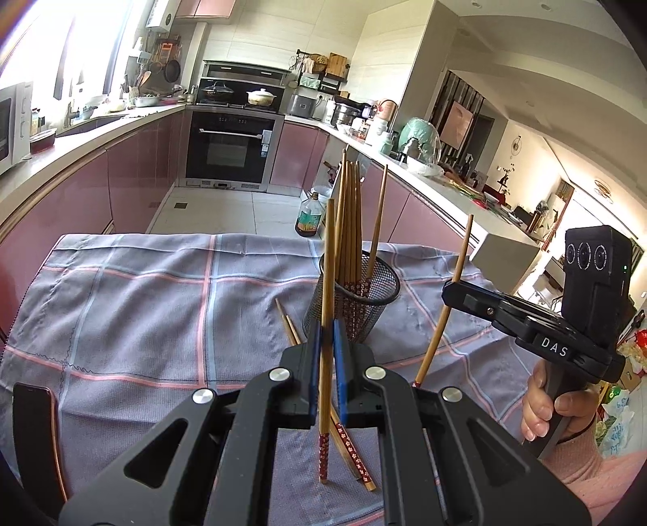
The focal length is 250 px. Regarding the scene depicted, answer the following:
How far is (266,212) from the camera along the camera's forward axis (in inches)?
80.35

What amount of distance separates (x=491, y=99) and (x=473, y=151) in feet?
3.461

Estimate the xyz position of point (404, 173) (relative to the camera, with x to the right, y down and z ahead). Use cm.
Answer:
(35.0, -39.1, 101.9)

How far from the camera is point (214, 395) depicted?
6.6cm

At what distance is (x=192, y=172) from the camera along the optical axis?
1.967 meters

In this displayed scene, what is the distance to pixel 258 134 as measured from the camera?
1.939 metres

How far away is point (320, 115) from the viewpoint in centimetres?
228.0

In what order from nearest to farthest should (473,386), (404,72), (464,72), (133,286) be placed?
(133,286)
(473,386)
(404,72)
(464,72)

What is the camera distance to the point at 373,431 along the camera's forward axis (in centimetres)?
20.8

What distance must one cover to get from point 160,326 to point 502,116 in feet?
17.103

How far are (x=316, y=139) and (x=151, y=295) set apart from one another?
2.200 m

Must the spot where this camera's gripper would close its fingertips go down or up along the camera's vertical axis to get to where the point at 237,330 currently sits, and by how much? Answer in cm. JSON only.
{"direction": "down", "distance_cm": 4.3}

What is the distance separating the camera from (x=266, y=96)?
187.8 cm

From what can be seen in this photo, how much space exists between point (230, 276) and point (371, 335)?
0.671ft

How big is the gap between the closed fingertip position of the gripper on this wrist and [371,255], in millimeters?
168

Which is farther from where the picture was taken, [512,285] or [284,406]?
[512,285]

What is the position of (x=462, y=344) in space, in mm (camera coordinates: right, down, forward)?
(223, 133, 344)

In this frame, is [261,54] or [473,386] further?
[261,54]

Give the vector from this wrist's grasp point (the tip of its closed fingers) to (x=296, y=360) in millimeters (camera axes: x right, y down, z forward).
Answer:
(-11, 3, -41)

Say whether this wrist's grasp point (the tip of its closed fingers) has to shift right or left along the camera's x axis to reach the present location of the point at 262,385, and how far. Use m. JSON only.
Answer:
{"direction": "left", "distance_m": 0.020}

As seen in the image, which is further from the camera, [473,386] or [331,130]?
[331,130]

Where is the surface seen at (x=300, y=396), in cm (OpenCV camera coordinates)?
(-0.8, 4.4, 7.3)

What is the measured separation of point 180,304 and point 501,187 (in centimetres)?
529.5

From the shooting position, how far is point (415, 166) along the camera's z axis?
104.1cm

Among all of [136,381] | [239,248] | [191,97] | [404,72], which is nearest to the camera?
[136,381]

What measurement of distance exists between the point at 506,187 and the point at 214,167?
4.951m

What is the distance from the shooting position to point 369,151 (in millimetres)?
1275
